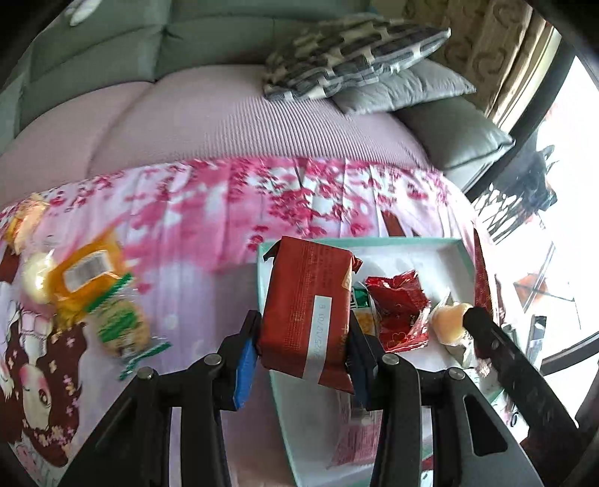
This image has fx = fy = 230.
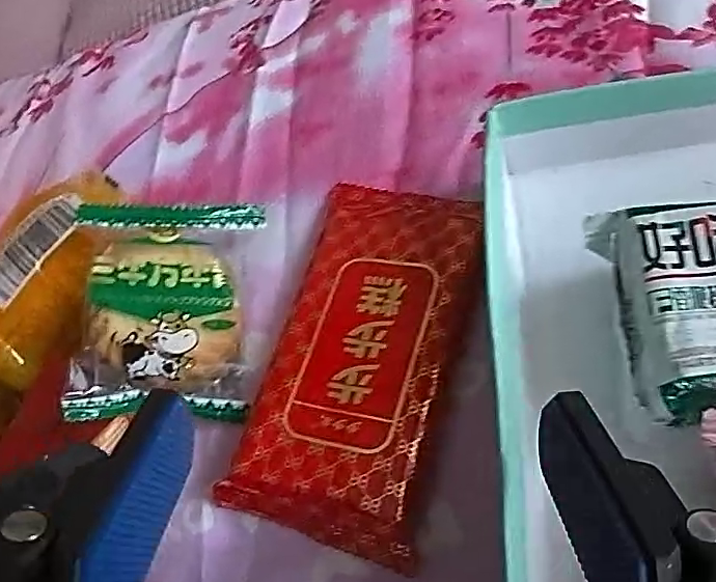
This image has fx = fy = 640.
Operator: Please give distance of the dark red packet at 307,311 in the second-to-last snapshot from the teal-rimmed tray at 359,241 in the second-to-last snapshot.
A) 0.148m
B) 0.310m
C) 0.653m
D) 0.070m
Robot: A
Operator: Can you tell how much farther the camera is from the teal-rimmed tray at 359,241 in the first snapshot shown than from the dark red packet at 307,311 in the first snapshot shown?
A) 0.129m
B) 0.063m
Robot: A
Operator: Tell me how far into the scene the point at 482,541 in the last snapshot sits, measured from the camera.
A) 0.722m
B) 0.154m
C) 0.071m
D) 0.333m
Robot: B
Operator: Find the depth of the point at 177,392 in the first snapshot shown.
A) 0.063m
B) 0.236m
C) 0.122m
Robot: A
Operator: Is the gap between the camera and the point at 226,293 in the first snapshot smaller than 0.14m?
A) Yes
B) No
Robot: B
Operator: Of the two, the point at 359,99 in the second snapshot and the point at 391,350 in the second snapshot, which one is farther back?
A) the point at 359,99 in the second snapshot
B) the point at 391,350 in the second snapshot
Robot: A
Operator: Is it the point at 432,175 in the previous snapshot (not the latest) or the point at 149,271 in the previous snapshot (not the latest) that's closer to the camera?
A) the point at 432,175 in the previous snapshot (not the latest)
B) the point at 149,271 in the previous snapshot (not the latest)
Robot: B
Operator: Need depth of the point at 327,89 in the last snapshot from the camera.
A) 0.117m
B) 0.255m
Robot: B
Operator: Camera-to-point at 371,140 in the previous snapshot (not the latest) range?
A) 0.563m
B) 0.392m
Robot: B
